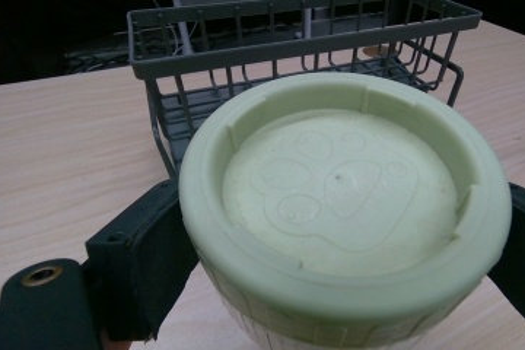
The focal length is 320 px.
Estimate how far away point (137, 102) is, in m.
0.320
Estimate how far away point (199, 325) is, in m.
0.162
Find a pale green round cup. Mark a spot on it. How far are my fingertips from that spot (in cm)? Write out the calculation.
Where the fingertips would meet: at (333, 196), depth ~ 11.4 cm
Pale green round cup: at (346, 193), depth ~ 8.1 cm
Ahead = object depth - fingertip depth = 8.1 - 11.4 = -3.3 cm
Right of the fingertips ~ 0.1 cm
Down from the fingertips ~ -0.3 cm
Straight-line distance = sqrt(ahead**2 + right**2 + down**2) = sqrt((-3.3)**2 + 0.1**2 + (-0.3)**2) = 3.3 cm
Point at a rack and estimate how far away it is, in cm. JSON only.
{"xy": [255, 48], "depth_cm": 16.4}
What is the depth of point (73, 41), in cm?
178.7
